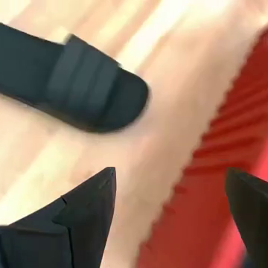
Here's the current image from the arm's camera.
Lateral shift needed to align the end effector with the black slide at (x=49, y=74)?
left 13.8 cm

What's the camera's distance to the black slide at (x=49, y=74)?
about 31.2 cm

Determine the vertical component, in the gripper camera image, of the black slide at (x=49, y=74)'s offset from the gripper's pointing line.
up 2.1 cm

